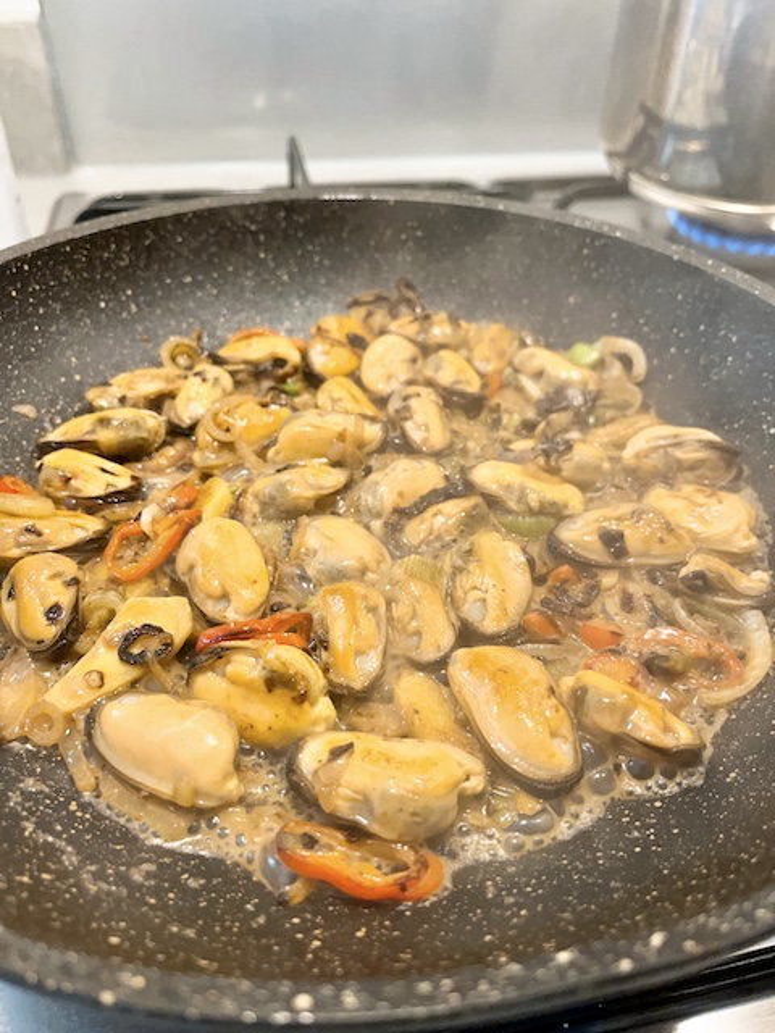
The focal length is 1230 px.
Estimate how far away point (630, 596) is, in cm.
34.2
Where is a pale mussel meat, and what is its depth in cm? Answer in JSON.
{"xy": [386, 782], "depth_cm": 27.5}
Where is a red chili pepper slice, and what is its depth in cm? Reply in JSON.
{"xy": [359, 864], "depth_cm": 27.2}
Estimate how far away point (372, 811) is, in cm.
27.6
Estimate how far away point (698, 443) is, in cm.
37.4
